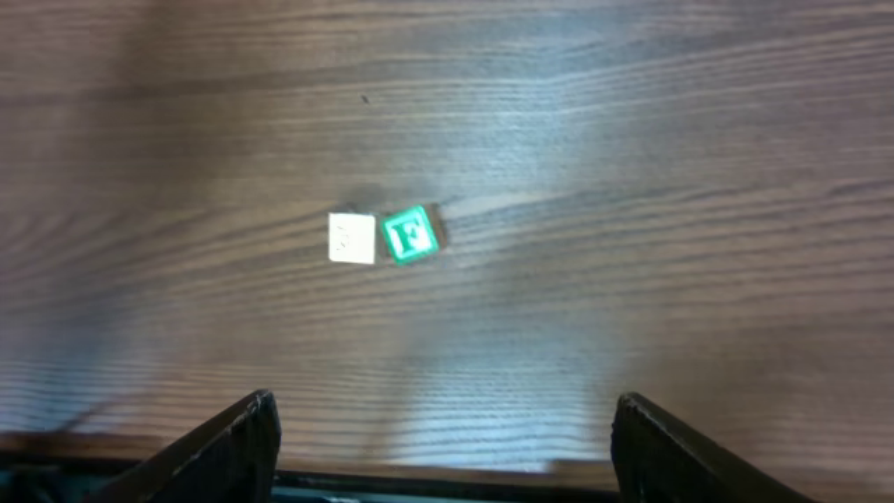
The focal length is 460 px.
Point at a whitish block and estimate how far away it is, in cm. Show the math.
Location: (352, 228)
Endpoints: (328, 238), (375, 238)
Span in pixels = 375 - 328 = 47 px
Actual span ≈ 3.0 cm
Distance from the camera = focal length * actual span / span in pixels = 460 * 3.0 / 47 = 29.4 cm
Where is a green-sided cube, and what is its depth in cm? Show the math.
Location: (408, 231)
Endpoints: (401, 213), (418, 257)
Span in pixels = sqrt((418 - 401)^2 + (257 - 213)^2) = 47 px
Actual span ≈ 2.9 cm
Distance from the camera = focal length * actual span / span in pixels = 460 * 2.9 / 47 = 28.4 cm
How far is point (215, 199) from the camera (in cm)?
33.0
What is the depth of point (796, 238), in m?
0.272
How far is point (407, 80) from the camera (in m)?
0.297
